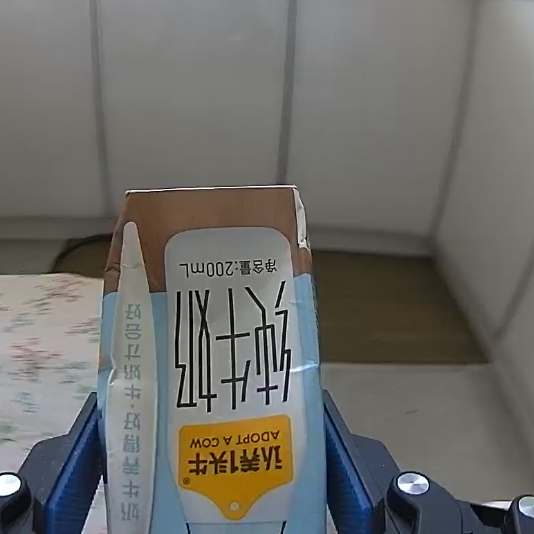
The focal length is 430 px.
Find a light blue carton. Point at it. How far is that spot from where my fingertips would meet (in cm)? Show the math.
Where the fingertips would meet: at (212, 416), depth ≈ 12.9 cm
Light blue carton: at (208, 346), depth ≈ 10.3 cm
Ahead = object depth − fingertip depth = 10.3 − 12.9 = -2.6 cm
Right of the fingertips ≈ -0.1 cm
Down from the fingertips ≈ -2.5 cm
Total distance = √(ahead² + right² + down²) = √((-2.6)² + (-0.1)² + (-2.5)²) = 3.6 cm
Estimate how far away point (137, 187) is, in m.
0.951
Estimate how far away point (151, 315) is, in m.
0.108
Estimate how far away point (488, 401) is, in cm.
65.3
